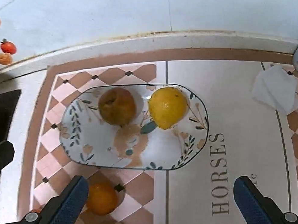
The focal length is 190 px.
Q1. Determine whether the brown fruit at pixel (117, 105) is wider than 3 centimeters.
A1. Yes.

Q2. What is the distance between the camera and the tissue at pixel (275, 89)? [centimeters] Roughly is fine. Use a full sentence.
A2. From the lens, the tissue at pixel (275, 89) is about 33 centimeters away.

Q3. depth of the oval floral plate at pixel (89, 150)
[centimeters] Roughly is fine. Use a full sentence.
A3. The distance between the lens and the oval floral plate at pixel (89, 150) is 33 centimeters.

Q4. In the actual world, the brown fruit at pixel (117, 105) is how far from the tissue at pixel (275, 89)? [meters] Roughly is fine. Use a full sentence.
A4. The estimated distance from the tissue at pixel (275, 89) to the brown fruit at pixel (117, 105) is 0.32 meters.

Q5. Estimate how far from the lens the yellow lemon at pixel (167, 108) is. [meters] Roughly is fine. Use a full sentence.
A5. The distance from the camera to the yellow lemon at pixel (167, 108) is 0.29 meters.

